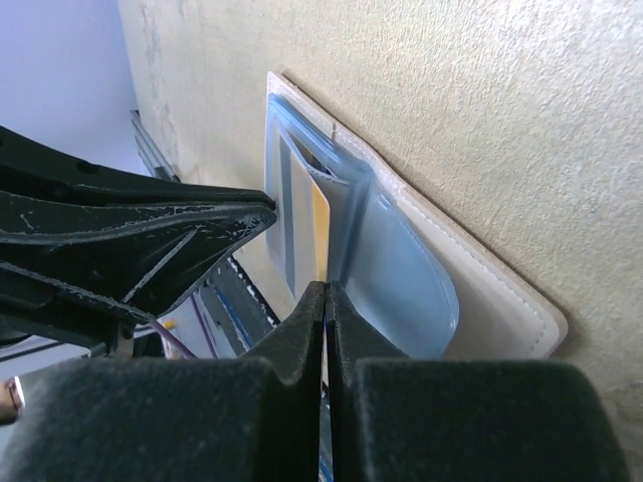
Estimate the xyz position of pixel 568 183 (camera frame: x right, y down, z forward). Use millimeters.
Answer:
(51, -14, 84)

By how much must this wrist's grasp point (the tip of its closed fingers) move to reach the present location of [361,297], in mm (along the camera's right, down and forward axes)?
(14, 5, 10)

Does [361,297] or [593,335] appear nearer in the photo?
[593,335]

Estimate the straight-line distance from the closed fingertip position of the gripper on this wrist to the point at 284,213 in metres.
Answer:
0.05

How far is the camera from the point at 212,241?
18.5 centimetres

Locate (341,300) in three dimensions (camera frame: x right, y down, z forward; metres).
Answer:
(0.004, 0.016, 0.119)

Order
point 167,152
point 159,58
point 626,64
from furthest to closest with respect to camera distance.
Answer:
point 167,152
point 159,58
point 626,64

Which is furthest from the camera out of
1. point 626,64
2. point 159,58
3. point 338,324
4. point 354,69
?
point 159,58

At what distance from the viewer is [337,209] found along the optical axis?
14.7 centimetres

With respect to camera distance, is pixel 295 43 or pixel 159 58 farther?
pixel 159 58

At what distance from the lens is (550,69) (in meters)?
0.08

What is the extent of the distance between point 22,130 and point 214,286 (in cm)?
43.7

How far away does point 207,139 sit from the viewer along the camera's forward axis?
317 mm

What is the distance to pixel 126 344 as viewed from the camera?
0.19 meters

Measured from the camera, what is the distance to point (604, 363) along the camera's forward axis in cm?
8.6

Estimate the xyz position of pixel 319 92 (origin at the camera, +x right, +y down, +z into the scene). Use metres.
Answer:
(-0.003, -0.062, 0.158)

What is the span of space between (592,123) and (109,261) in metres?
0.18

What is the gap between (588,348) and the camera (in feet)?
0.29

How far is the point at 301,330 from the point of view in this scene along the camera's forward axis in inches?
3.69

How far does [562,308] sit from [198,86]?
29.6 cm

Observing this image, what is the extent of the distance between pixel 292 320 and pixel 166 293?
0.12m

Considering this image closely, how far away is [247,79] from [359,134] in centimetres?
10.7

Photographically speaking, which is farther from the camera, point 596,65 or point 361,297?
point 361,297

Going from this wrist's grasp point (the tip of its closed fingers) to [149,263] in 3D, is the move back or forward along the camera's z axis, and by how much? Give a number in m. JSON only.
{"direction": "forward", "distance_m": 0.031}

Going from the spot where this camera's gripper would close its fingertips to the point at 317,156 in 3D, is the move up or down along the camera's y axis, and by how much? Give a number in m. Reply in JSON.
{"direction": "up", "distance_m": 0.050}

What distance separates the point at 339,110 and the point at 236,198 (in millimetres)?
62

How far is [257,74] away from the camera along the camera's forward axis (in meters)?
0.20
